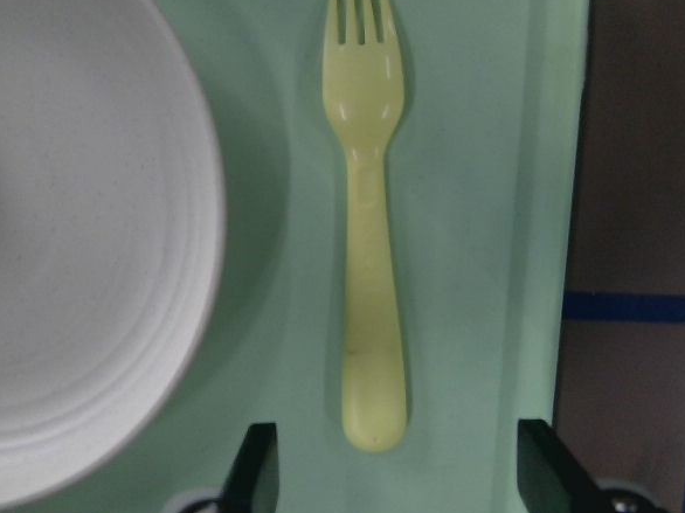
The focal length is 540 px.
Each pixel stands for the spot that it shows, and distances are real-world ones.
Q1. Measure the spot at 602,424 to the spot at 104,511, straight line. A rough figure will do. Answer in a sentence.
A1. A string stretched from the spot at 602,424 to the spot at 104,511 would measure 7 inches.

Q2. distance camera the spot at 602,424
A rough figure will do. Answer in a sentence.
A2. Along the camera's viewing axis, the spot at 602,424 is 7 inches out.

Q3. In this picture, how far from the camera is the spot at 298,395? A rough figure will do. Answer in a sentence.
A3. The camera sees the spot at 298,395 at a depth of 7 inches.

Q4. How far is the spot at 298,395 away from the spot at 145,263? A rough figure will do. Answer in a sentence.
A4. The direct distance between the spot at 298,395 and the spot at 145,263 works out to 3 inches.

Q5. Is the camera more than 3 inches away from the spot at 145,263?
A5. yes

